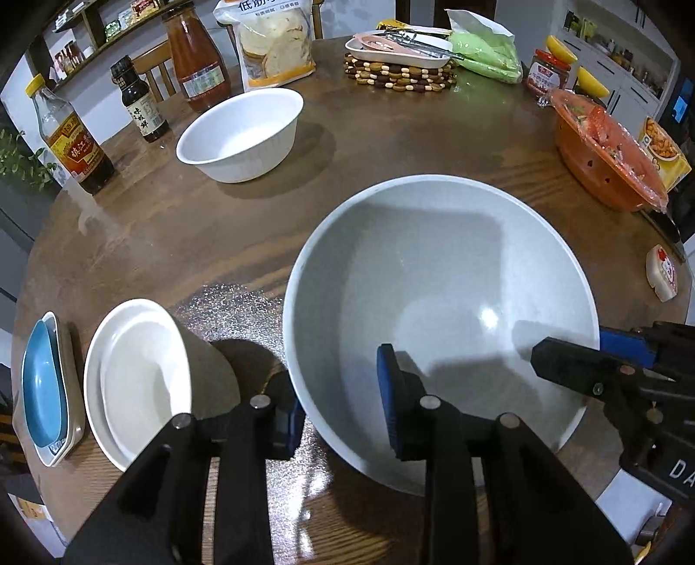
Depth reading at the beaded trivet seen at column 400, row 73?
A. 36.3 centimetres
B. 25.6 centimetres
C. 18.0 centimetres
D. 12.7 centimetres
B. 25.6 centimetres
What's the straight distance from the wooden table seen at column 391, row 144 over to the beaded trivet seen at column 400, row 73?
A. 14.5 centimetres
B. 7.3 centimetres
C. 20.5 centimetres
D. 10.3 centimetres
A. 14.5 centimetres
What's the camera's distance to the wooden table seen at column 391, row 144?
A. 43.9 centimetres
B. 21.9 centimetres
B. 21.9 centimetres
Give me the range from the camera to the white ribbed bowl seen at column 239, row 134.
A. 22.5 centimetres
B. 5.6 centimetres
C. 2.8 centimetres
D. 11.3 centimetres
A. 22.5 centimetres
